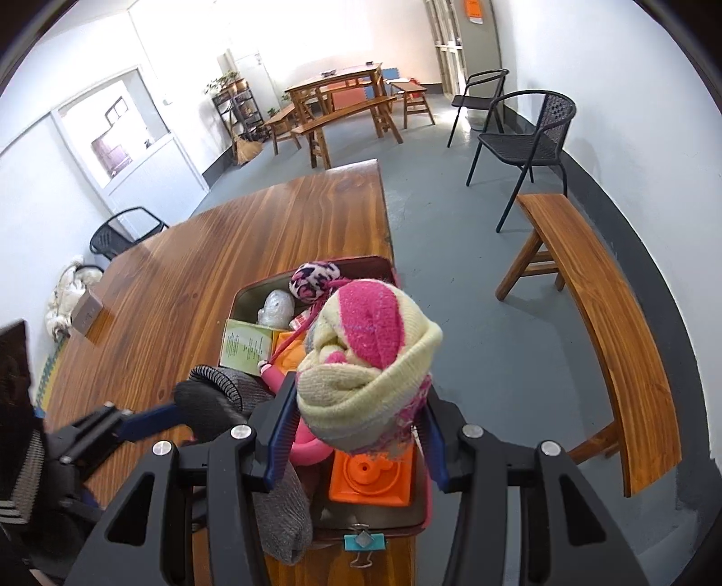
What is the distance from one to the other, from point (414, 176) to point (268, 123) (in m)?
1.95

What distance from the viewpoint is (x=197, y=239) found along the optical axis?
0.54m

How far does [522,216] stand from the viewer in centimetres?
136.1

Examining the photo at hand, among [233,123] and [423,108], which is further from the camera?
[233,123]

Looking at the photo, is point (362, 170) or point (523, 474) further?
point (362, 170)

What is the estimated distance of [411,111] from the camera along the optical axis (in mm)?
2383

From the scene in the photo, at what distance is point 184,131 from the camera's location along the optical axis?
222.8 cm

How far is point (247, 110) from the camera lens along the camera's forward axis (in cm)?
299.0

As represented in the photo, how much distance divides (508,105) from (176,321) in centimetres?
318.3

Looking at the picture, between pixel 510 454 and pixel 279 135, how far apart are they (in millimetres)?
4124

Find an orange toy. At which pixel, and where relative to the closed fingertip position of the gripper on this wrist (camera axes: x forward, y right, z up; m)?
(375, 478), offset (0.026, 0.012, -0.075)

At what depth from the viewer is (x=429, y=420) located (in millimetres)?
87

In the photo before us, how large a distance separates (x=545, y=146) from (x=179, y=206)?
3161mm

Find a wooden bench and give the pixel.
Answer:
(622, 343)

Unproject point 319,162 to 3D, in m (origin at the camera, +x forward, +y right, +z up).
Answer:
(2.344, -0.336, 1.359)

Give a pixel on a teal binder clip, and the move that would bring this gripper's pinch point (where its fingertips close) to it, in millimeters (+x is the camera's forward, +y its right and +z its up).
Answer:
(364, 542), offset (-6, 5, -108)

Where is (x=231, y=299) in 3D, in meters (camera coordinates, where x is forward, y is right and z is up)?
(0.379, -0.181, 0.011)

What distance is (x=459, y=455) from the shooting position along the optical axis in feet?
0.23

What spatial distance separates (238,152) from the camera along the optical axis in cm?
294.2

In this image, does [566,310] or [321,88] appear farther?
[321,88]
